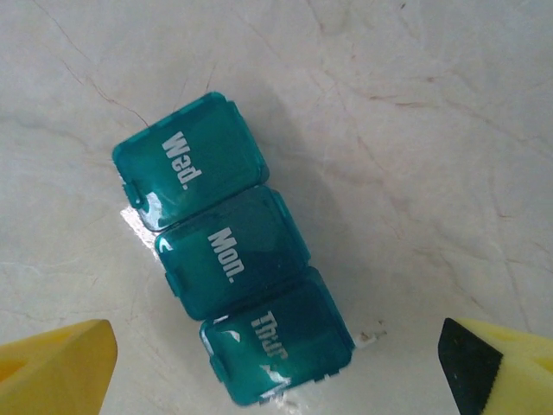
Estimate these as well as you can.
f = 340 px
Prompt: Taking depth into account, what's the distance between the spot at [298, 152] and the spot at [110, 181], in centimeters? Leave out the unit.
Response: 6.9

Prompt: Quick check: how far is the spot at [119, 249] from the spot at [379, 189], in centimeters? Leave out the unit.
Response: 9.5

Prompt: What depth does the camera see the spot at [219, 389] at, in centimeters? Leave out the unit.
Response: 12.3

